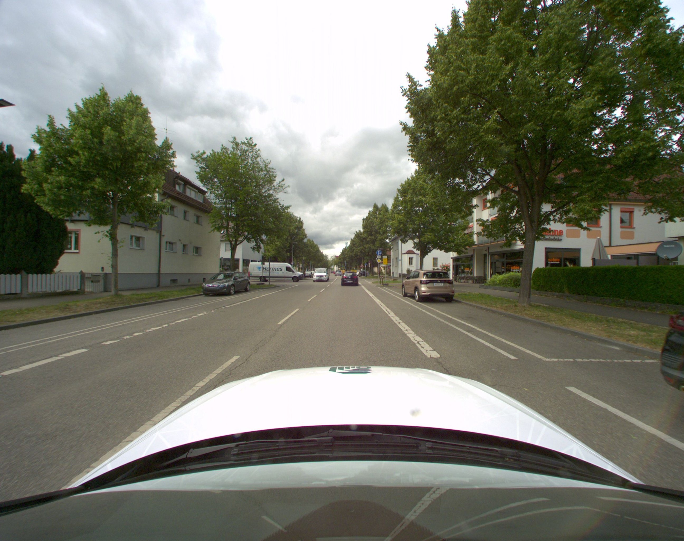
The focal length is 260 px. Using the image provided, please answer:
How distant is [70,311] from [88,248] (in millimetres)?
8623

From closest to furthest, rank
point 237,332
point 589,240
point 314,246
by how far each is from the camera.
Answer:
1. point 237,332
2. point 589,240
3. point 314,246

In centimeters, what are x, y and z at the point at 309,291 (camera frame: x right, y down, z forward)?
(-270, 162, 1845)

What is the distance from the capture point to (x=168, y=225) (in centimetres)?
1967

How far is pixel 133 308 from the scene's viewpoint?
34.3 feet

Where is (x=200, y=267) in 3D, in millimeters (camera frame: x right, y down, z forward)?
(-13765, -113, 24078)

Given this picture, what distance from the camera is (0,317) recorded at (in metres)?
7.23

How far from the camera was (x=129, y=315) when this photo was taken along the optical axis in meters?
8.85

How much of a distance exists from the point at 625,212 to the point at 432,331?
83.6 ft

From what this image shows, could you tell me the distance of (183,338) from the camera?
18.9 ft

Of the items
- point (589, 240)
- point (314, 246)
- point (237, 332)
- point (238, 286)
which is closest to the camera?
point (237, 332)

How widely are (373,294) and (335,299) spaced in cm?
374

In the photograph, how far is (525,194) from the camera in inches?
351

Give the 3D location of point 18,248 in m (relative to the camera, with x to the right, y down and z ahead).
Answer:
(-13.69, -0.86, 10.66)

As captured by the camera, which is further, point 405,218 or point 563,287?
point 405,218

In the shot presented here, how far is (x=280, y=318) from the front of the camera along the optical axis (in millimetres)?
8159

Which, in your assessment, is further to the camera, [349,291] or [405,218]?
[405,218]

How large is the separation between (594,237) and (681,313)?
24.2 metres

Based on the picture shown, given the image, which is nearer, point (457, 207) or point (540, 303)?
point (540, 303)

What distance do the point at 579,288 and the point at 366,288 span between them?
1386 cm

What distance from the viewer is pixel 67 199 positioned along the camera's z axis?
969 centimetres

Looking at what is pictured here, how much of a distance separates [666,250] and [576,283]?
25.4 feet

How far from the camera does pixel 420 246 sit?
2272 centimetres
